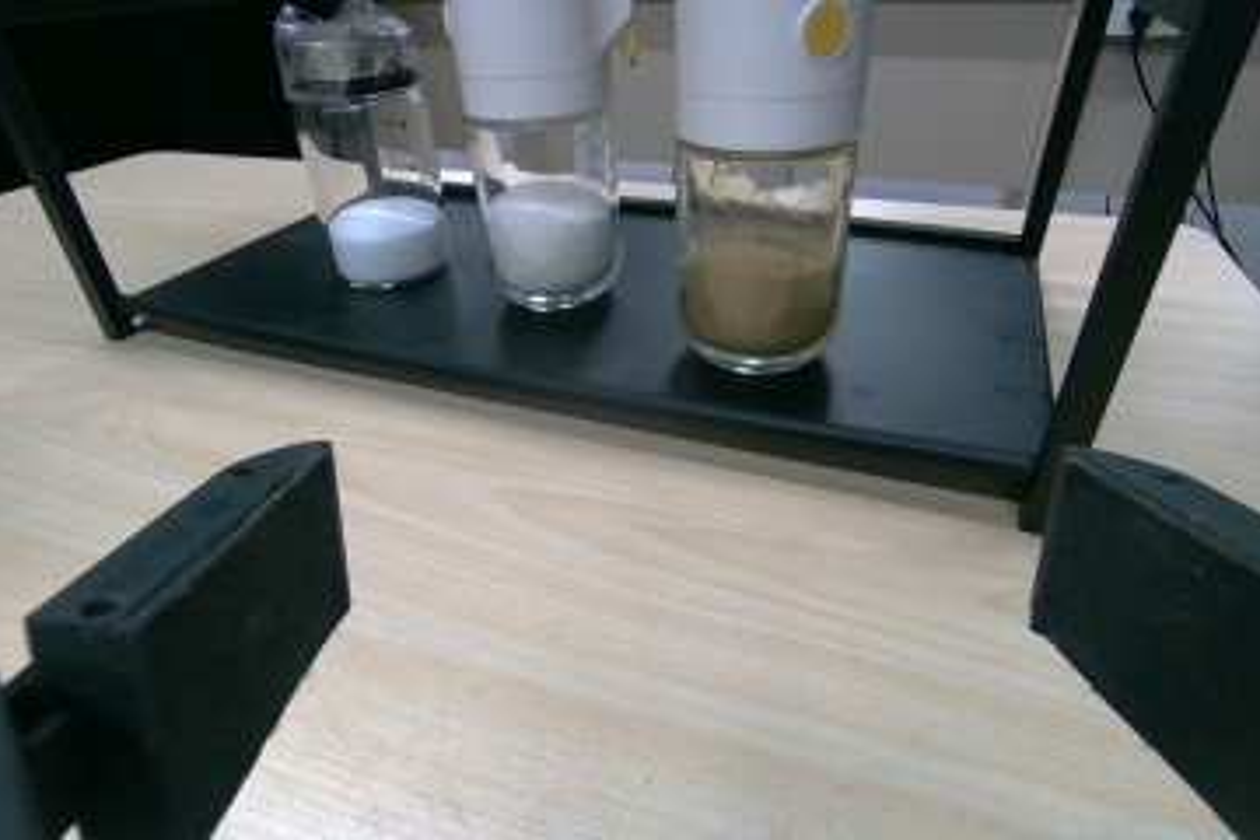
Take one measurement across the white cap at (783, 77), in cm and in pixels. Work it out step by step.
Physical size: about 5.6 cm
Opposite edges: (677, 77), (866, 77)
Size in the image = 866 - 677 = 189 px
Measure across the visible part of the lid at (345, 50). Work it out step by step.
Physical size: about 5.5 cm
Opposite edges: (279, 54), (415, 46)
Size in the image = sqrt((415 - 279)^2 + (54 - 46)^2) = 136 px
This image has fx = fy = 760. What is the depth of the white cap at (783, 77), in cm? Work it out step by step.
Depth = focal length * physical size / size in the image = 760 * 5.6 / 189 = 22.5 cm
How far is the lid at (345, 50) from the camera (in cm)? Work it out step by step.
Depth = focal length * physical size / size in the image = 760 * 5.5 / 136 = 30.7 cm
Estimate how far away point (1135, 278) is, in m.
0.176
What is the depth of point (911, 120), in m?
1.491
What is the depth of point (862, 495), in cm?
23.9
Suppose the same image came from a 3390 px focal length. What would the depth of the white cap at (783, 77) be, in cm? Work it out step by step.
Depth = focal length * physical size / size in the image = 3390 * 5.6 / 189 = 100.4 cm
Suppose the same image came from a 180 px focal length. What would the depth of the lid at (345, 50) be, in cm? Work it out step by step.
Depth = focal length * physical size / size in the image = 180 * 5.5 / 136 = 7.3 cm
